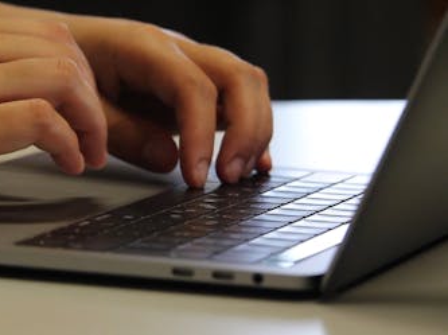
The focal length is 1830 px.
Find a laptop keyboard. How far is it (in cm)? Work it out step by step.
Location: (226, 222)
Endpoints: (19, 244), (358, 203)
Apparent span = sqrt((358 - 19)^2 + (244 - 203)^2) = 341 px
Real span: about 14.5 cm
Depth = focal length * real span / apparent span = 1830 * 14.5 / 341 = 77.8 cm
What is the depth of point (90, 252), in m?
0.724
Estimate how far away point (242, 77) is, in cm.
93.8
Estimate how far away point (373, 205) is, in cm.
68.4
